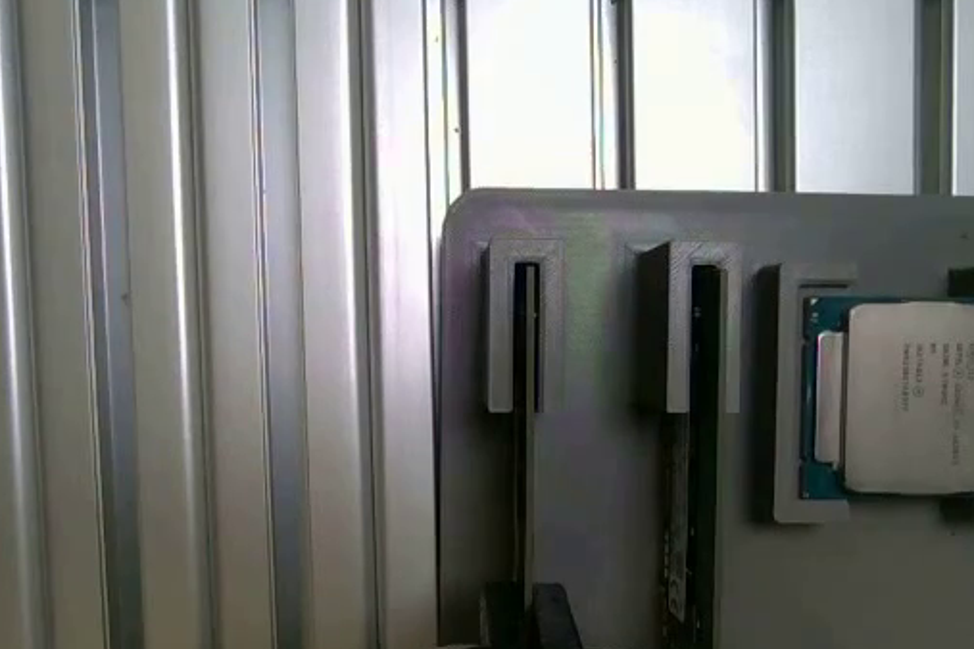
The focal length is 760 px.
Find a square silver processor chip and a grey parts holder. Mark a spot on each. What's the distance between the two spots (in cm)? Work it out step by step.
Square silver processor chip: pixel (930, 363), depth ≈ 16.3 cm
Grey parts holder: pixel (921, 613), depth ≈ 17.9 cm
Gap across the image ≈ 6.0 cm
Depth gap = 17.9 − 16.3 = 1.6 cm
Straight-line distance = √(gap across the image² + depth gap²) = √(6.0² + 1.6²) = 6.2 cm
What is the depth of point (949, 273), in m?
0.176
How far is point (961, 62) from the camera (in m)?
0.184
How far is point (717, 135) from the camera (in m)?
0.181
